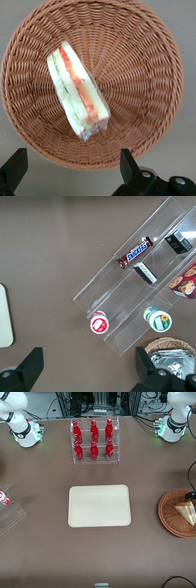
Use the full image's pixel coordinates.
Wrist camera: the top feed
Relative to my fingertips, how far to the side is the basket at (138, 81) in metres? Count right as positive.
=> 0.109
gap between jaw tips and the sandwich at (77, 96) in metres?
=> 0.069
Teleop check: in the wrist view, should I jog up or down to line up with the basket at (138, 81), and how far in metres? Use signs: + is down.
=> -0.064
How far forward of the tool tip is the basket at (138, 81), along the tool axis in metres?
=> 0.138
